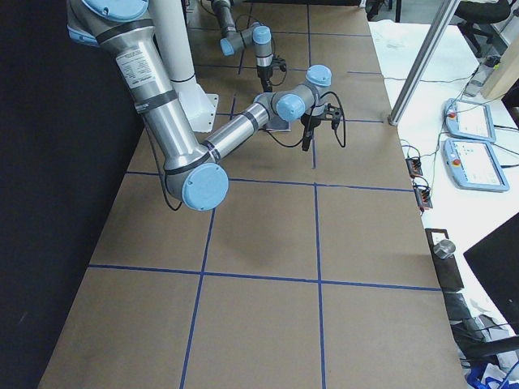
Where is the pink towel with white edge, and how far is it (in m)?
(275, 119), 0.971 m
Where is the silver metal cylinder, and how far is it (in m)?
(444, 248), 1.091 m
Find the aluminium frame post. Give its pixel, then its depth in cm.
(444, 13), 102.0 cm
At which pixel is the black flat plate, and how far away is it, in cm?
(448, 271), 106.4 cm
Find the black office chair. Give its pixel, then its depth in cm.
(476, 13), 298.2 cm
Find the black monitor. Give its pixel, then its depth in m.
(495, 259), 0.883 m
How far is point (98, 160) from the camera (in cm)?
121.2
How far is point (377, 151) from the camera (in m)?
1.344
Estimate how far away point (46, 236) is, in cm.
94.3
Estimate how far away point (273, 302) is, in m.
0.968
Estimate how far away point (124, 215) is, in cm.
115.0
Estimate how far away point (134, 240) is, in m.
1.094
